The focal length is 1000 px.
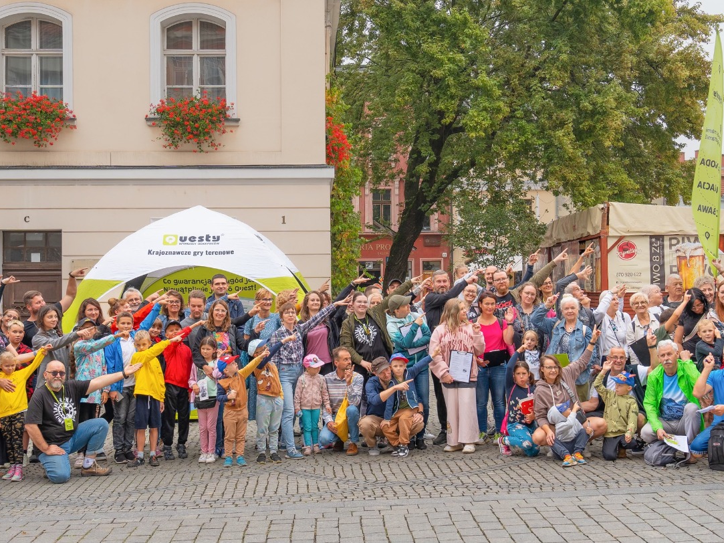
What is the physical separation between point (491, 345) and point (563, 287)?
1.43 m

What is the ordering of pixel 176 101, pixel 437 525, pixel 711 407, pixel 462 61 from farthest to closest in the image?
pixel 462 61 > pixel 176 101 > pixel 711 407 > pixel 437 525

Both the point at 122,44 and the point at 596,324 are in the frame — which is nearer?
the point at 596,324

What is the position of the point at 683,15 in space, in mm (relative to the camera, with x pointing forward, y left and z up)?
(26176, -8462, 6746)

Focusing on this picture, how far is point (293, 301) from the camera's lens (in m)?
10.8

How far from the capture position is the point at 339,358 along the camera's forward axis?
10123mm

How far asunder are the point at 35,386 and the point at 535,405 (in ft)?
15.4

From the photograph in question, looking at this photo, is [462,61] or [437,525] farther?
[462,61]

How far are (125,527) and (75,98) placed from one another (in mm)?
11293

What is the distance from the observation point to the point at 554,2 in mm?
22517

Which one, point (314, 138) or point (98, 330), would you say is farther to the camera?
point (314, 138)

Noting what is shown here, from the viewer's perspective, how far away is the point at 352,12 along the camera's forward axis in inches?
996

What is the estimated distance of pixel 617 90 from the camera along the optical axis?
72.0 feet

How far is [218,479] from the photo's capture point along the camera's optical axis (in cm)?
880

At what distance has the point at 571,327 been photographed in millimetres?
9862

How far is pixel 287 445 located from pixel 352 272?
383 inches

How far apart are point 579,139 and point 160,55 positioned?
9898 millimetres

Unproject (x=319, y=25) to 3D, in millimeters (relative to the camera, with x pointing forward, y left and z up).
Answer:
(16844, 718, 4143)

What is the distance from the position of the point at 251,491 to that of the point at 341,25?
20383 millimetres

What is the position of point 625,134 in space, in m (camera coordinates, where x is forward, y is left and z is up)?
(24.70, -6.53, 3.41)

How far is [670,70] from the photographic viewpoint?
23.8 meters

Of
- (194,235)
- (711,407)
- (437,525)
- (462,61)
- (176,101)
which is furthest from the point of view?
(462,61)

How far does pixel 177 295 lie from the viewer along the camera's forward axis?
1094cm
